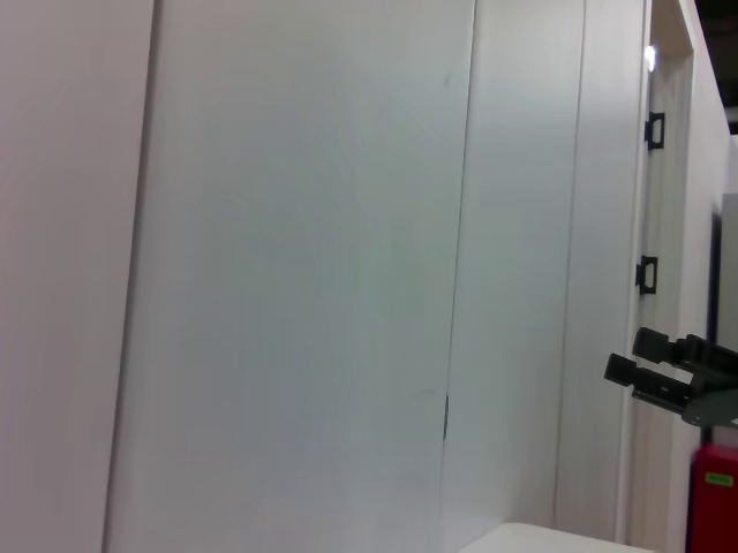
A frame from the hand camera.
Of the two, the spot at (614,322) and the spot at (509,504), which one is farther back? the spot at (614,322)
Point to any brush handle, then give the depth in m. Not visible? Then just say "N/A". N/A
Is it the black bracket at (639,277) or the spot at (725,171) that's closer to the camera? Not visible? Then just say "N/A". the black bracket at (639,277)
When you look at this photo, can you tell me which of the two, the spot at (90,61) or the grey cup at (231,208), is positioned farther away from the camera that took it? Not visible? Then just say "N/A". N/A
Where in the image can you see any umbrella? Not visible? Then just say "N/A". N/A
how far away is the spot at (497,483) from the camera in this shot about 0.763 m
